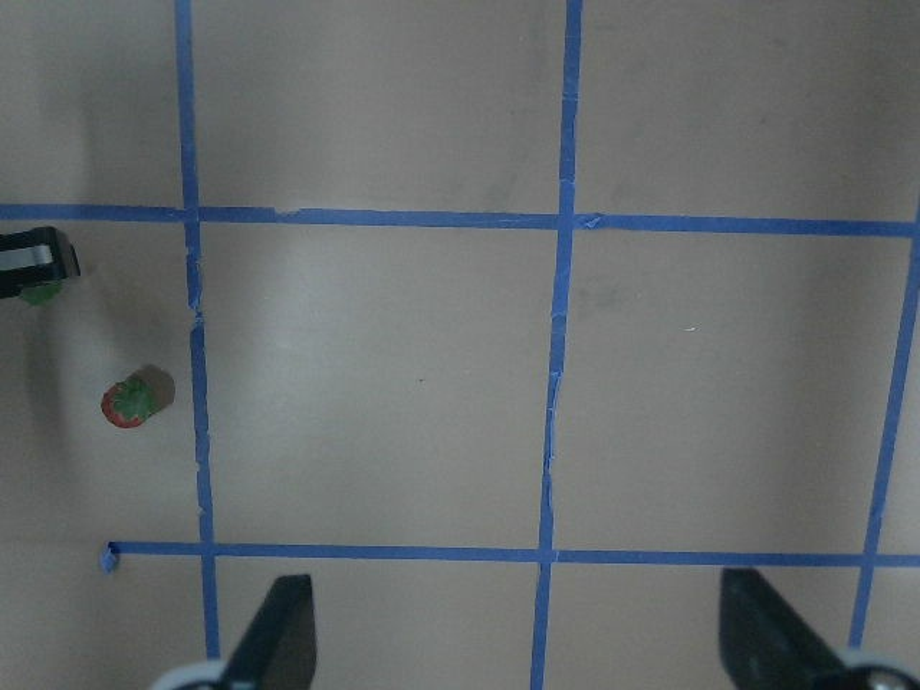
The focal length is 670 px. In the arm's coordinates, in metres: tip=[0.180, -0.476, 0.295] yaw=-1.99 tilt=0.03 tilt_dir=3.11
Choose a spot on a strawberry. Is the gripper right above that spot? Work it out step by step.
Strawberry: at (130, 403)
Going straight down, the gripper lands at: (479, 374)
Error right in the picture ≈ -0.227 m
Error up in the picture ≈ -0.007 m
Picture right, in the arm's axes = (cos(yaw), sin(yaw)) = (cos(-1.99), sin(-1.99)) = (-0.407, -0.913)
Picture up, in the arm's axes = (-sin(yaw), cos(yaw)) = (0.913, -0.407)
Move = error right * picture right + error up * picture up = -0.227 * (-0.407, -0.913) + (-0.007) * (0.913, -0.407) = (0.086, 0.210) m
New position = tip + move = (0.180, -0.476) + (0.086, 0.210) = (0.266, -0.266) m
Length of the move = sqrt(0.086^2 + 0.210^2) = 0.227 m
Lined up (within 0.02 m)? 0.227 >= 0.02, so no
